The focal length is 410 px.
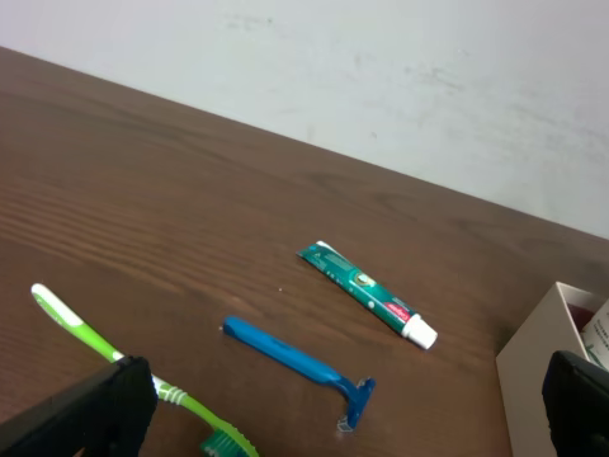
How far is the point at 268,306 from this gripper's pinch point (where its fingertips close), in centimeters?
24.4

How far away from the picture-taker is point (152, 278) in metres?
0.331

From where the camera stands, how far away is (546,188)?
58.6cm

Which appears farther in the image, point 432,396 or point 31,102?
point 31,102

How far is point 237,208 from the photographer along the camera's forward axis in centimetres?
43.7

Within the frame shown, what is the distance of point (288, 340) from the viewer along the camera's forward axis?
12.28 inches

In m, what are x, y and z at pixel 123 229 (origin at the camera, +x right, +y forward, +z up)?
(-0.155, 0.370, -0.001)

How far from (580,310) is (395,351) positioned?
143 mm

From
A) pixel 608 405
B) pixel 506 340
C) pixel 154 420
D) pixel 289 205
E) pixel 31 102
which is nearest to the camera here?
pixel 608 405

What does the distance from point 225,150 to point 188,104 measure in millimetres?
137

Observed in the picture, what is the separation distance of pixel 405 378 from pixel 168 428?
16.8 cm

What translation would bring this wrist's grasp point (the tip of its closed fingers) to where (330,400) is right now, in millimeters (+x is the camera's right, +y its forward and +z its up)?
(11, 182, -82)

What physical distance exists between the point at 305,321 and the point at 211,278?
3.35 inches

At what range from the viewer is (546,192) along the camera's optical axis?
59.0cm

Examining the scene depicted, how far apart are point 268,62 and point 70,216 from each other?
1.074 ft

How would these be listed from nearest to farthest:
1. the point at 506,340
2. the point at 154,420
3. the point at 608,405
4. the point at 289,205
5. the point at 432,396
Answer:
the point at 608,405 < the point at 154,420 < the point at 432,396 < the point at 506,340 < the point at 289,205

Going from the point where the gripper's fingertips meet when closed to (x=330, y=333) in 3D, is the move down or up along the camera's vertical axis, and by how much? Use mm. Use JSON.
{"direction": "down", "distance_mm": 49}

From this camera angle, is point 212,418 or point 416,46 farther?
point 416,46

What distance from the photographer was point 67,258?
1.078 feet

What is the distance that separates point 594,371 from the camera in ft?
0.246

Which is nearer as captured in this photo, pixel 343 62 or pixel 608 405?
pixel 608 405

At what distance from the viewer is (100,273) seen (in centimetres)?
32.4

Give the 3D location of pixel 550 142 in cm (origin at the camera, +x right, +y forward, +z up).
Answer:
(34.6, 55.0, 12.1)

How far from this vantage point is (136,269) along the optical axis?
0.335 metres

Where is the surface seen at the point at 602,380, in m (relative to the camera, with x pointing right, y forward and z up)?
(0.056, 0.072, -0.029)

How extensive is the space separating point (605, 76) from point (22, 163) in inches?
26.42

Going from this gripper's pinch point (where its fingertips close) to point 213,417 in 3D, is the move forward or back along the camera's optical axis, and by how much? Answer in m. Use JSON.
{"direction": "forward", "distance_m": 0.151}
